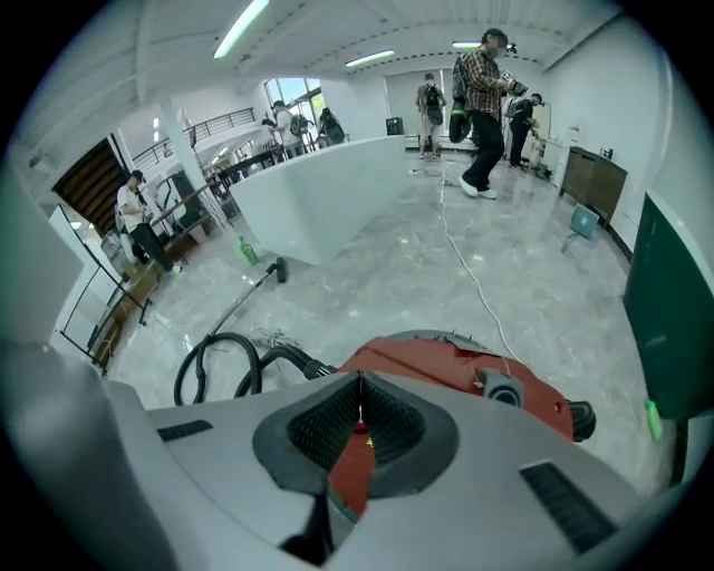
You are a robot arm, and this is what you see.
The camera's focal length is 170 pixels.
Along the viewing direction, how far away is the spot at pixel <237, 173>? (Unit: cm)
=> 245.9 centimeters
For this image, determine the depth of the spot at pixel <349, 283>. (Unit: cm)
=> 89.3 centimeters
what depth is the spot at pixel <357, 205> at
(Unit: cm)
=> 110.6 centimeters
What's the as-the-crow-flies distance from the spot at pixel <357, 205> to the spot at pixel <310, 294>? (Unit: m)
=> 0.697 meters
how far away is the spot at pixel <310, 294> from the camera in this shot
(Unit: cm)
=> 89.9 centimeters
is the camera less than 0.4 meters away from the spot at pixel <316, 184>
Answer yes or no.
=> No
